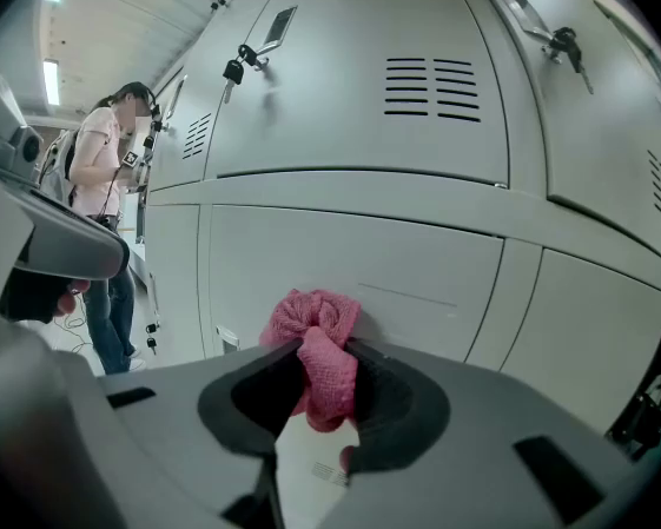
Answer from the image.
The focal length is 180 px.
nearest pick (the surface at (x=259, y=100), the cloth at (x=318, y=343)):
cloth at (x=318, y=343)
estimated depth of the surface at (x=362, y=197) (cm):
11.2
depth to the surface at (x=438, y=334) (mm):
105
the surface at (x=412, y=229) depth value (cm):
10.3
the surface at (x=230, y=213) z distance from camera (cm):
16.1
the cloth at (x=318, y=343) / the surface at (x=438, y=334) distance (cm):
7.9
